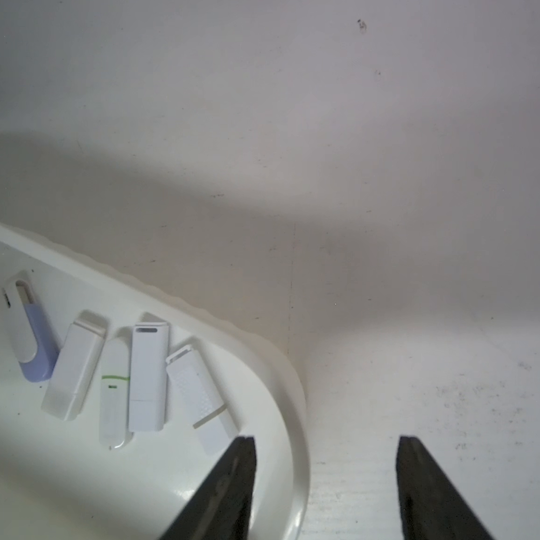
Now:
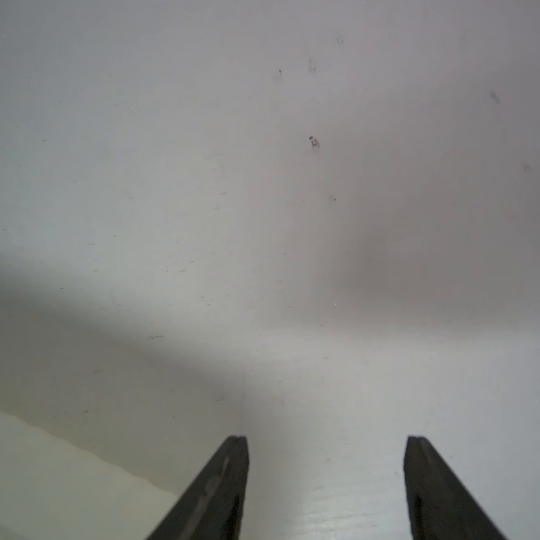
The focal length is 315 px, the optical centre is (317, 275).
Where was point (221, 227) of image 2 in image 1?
[275, 99]
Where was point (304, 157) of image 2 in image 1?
[350, 36]
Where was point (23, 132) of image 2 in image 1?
[100, 21]
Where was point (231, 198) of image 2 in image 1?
[285, 74]
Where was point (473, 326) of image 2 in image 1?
[501, 181]
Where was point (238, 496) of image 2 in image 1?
on the gripper
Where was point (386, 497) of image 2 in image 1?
[420, 333]
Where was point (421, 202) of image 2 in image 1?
[456, 74]
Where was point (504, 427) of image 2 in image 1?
[529, 270]
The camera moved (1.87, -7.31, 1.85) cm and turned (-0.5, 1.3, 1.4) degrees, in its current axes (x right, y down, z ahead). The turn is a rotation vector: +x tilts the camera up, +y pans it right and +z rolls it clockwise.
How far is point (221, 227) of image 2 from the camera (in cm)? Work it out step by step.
In image 1: (275, 99)
Lens distortion: small, but non-square pixels can throw off triangulation
Depth ≈ 16.3 cm
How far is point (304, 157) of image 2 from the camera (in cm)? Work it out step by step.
In image 1: (350, 36)
Lens distortion: small, but non-square pixels can throw off triangulation
Depth ≈ 16.1 cm
